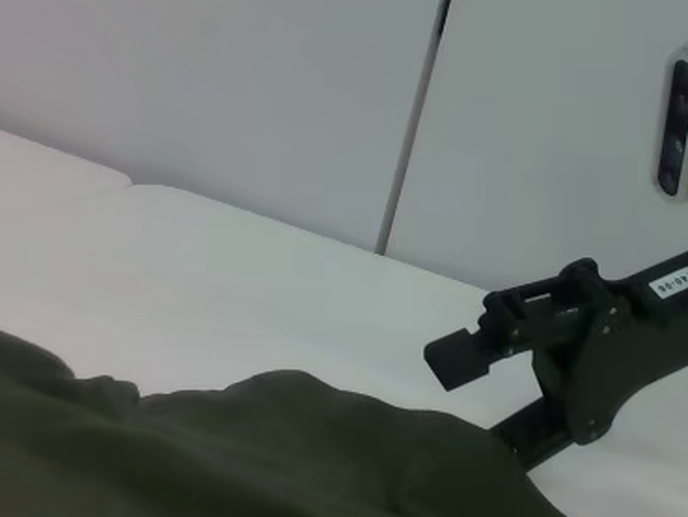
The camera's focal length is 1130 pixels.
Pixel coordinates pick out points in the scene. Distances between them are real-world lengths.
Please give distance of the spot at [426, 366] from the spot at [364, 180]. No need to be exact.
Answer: approx. 0.23 m
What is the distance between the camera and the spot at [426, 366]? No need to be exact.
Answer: approx. 0.62 m
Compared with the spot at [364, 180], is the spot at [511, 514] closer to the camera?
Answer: yes
